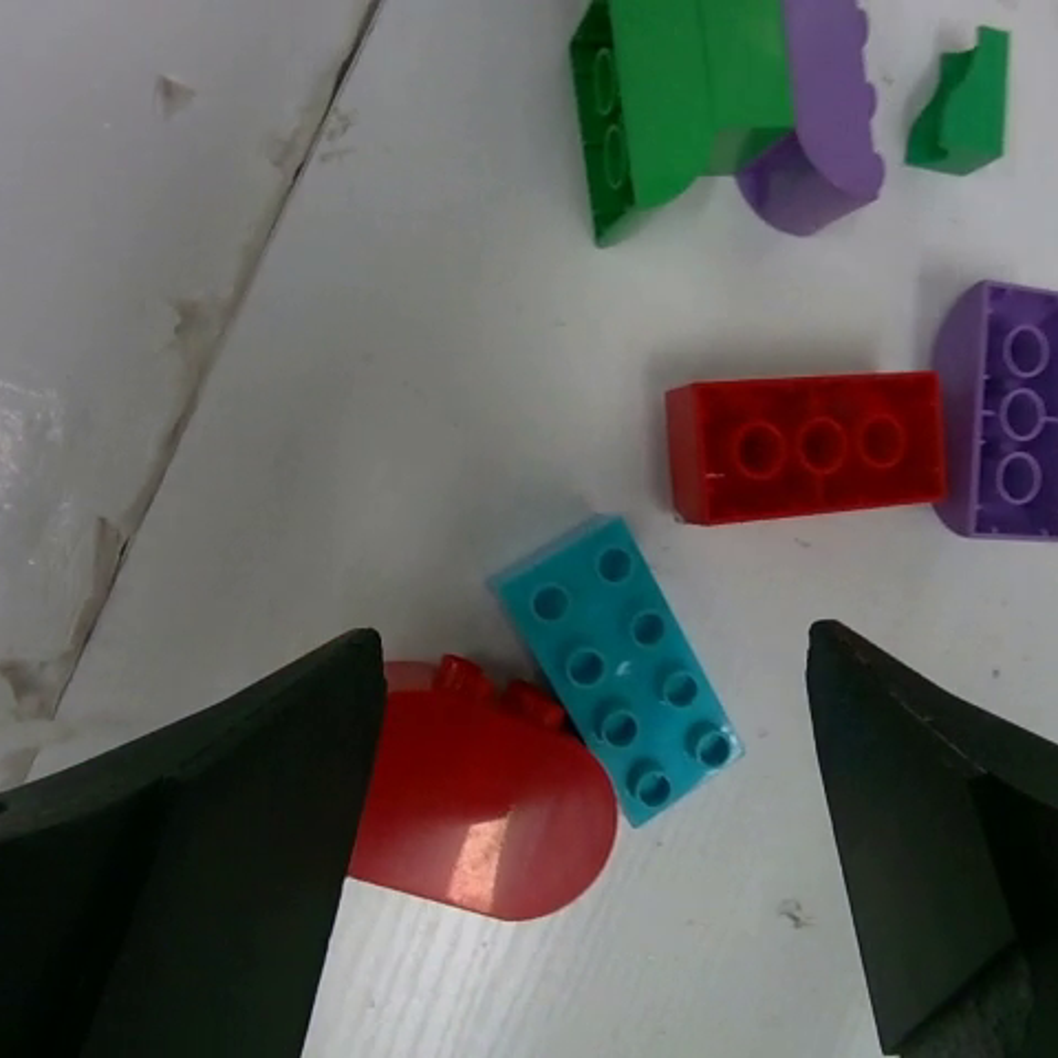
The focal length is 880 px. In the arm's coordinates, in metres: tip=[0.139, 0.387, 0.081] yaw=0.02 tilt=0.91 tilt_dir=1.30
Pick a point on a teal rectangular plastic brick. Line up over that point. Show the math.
Teal rectangular plastic brick: at (585, 605)
Going straight down, the gripper lands at: (541, 623)
Offset right in the picture ≈ 0.010 m
Offset up in the picture ≈ 0.004 m
Picture right, in the arm's axes = (cos(yaw), sin(yaw)) = (cos(0.02), sin(0.02)) = (1.000, 0.020)
Picture up, in the arm's axes = (-sin(yaw), cos(yaw)) = (-0.020, 1.000)
Move = offset right * picture right + offset up * picture up = 0.010 * (1.000, 0.020) + 0.004 * (-0.020, 1.000) = (0.010, 0.004) m
Target = tip + move = (0.139, 0.387) + (0.010, 0.004) = (0.149, 0.391) m
Length of the move = sqrt(0.010^2 + 0.004^2) = 0.011 m
Lined up to begin with (within 0.02 m)? 0.011 < 0.02, so yes
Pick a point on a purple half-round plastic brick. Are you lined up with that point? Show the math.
Purple half-round plastic brick: at (825, 170)
Going straight down, the gripper lands at: (541, 623)
Offset right in the picture ≈ 0.060 m
Offset up in the picture ≈ 0.097 m
Picture right, in the arm's axes = (cos(yaw), sin(yaw)) = (cos(0.02), sin(0.02)) = (1.000, 0.020)
Picture up, in the arm's axes = (-sin(yaw), cos(yaw)) = (-0.020, 1.000)
Move = offset right * picture right + offset up * picture up = 0.060 * (1.000, 0.020) + 0.097 * (-0.020, 1.000) = (0.058, 0.098) m
Target = tip + move = (0.139, 0.387) + (0.058, 0.098) = (0.197, 0.485) m
Length of the move = sqrt(0.058^2 + 0.098^2) = 0.114 m
Lined up (within 0.02 m)? 0.114 >= 0.02, so no
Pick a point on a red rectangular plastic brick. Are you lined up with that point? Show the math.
Red rectangular plastic brick: at (829, 441)
Going straight down, the gripper lands at: (541, 623)
Offset right in the picture ≈ 0.070 m
Offset up in the picture ≈ 0.040 m
Picture right, in the arm's axes = (cos(yaw), sin(yaw)) = (cos(0.02), sin(0.02)) = (1.000, 0.020)
Picture up, in the arm's axes = (-sin(yaw), cos(yaw)) = (-0.020, 1.000)
Move = offset right * picture right + offset up * picture up = 0.070 * (1.000, 0.020) + 0.040 * (-0.020, 1.000) = (0.069, 0.041) m
Target = tip + move = (0.139, 0.387) + (0.069, 0.041) = (0.208, 0.428) m
Length of the move = sqrt(0.069^2 + 0.041^2) = 0.080 m
Lined up (within 0.02 m)? 0.080 >= 0.02, so no
